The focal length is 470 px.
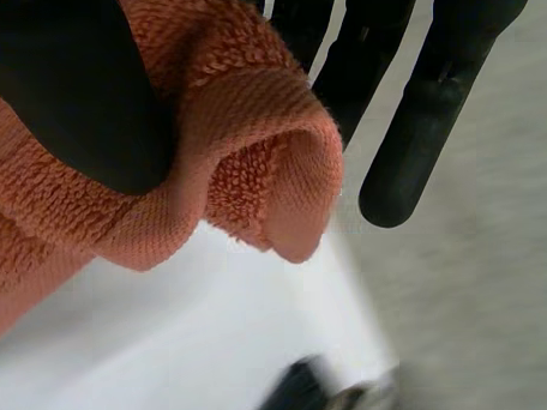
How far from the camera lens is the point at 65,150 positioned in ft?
0.258

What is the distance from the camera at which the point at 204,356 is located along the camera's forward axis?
339mm

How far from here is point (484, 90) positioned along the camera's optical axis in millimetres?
563

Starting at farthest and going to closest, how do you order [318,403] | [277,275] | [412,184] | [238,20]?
[277,275] > [318,403] > [412,184] > [238,20]

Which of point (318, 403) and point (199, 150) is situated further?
point (318, 403)

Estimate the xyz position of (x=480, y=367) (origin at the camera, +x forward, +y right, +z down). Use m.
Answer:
(0.616, 0.264, 0.208)

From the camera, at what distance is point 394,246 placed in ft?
2.084

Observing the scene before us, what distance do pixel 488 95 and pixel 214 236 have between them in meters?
0.369

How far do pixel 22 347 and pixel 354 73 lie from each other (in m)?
0.204

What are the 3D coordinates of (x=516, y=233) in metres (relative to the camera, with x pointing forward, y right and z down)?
(0.574, 0.285, 0.034)

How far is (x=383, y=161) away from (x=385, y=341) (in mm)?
578

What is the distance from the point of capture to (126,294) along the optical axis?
30.0 cm

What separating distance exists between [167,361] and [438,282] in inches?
16.54

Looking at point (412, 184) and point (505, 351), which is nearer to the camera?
point (412, 184)

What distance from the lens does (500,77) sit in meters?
0.554

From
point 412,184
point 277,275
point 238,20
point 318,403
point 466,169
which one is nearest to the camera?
point 238,20

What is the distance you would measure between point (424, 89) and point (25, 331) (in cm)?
21.8

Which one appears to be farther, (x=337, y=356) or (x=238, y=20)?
(x=337, y=356)

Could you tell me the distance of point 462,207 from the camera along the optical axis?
0.593 metres

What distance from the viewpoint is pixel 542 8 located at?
20.70 inches

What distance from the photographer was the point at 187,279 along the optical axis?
0.357 m

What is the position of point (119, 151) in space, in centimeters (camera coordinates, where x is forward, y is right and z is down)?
(8.3, -2.7, -0.9)

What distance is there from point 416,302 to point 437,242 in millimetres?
87
